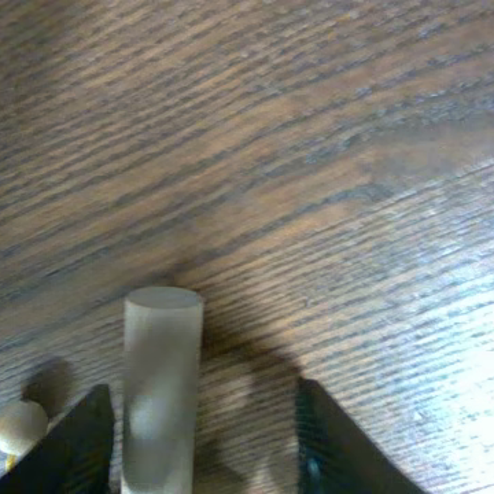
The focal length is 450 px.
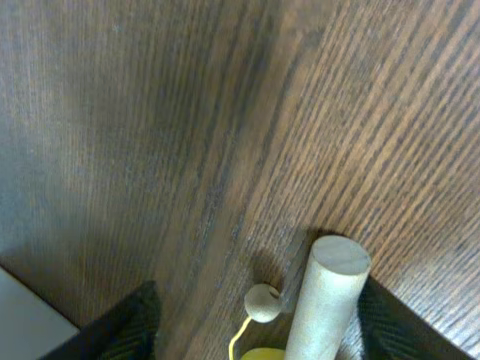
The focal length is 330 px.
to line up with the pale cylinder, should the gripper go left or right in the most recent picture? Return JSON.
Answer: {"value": "right"}
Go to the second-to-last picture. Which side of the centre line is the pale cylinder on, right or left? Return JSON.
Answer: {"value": "left"}
